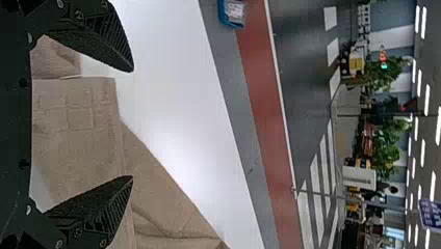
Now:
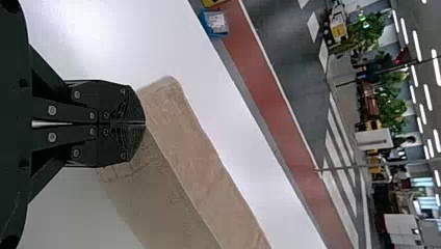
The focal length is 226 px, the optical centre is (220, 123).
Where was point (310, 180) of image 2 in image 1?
[284, 196]
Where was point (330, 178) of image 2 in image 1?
[304, 201]
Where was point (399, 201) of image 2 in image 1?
[366, 244]
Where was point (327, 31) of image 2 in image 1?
[344, 60]
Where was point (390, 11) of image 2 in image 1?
[411, 60]
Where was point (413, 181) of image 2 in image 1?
[385, 229]
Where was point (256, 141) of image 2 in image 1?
[216, 117]
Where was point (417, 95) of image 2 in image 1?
[413, 149]
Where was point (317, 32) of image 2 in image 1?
[335, 58]
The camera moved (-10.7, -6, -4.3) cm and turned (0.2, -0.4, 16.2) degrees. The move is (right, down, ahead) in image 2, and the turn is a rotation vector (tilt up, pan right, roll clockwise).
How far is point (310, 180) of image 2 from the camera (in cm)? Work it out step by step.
Same point in image 1: (284, 196)
Lens distortion: small
Corrected for the turn = (284, 196) rotated by (-0.2, 0.4, -16.2) degrees = (304, 176)
Shift in x = 304 - 310 = -6 px, too small to triangulate
Depth ~ 333.0 cm
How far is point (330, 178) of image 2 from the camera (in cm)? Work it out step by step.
Same point in image 1: (304, 201)
Lens distortion: small
Corrected for the turn = (304, 201) rotated by (-0.2, 0.4, -16.2) degrees = (325, 175)
Shift in x = 325 - 330 = -5 px, too small to triangulate
Depth ~ 418.2 cm
